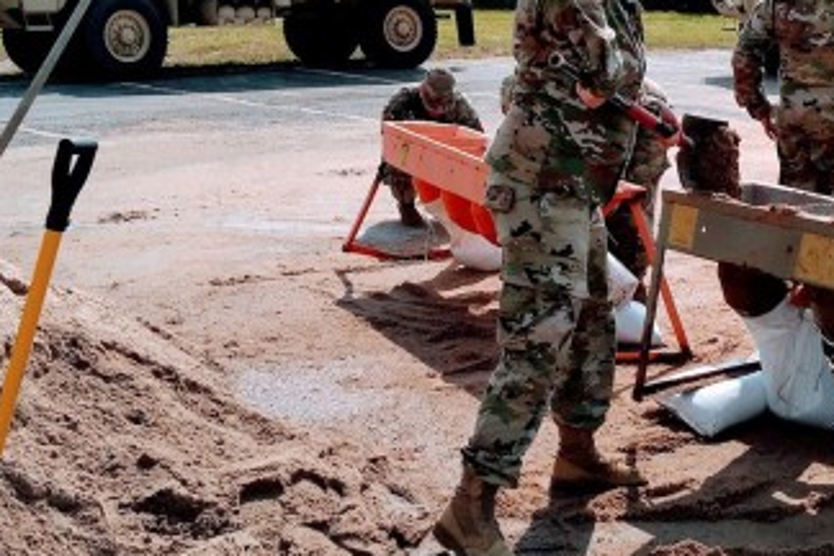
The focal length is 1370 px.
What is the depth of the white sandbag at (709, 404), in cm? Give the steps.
Edges: (666, 411), (767, 380)
Real size ≈ 36.1 cm
Size in pixels = √((767 − 666)² + (411 − 380)²) = 106 px
Depth = focal length × real size / size in pixels = 1370 × 36.1 / 106 = 466.6 cm
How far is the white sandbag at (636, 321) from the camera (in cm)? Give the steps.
Edges: (615, 330), (662, 330)
Real size ≈ 19.0 cm
Size in pixels = 662 − 615 = 47 px
Depth = focal length × real size / size in pixels = 1370 × 19.0 / 47 = 553.8 cm
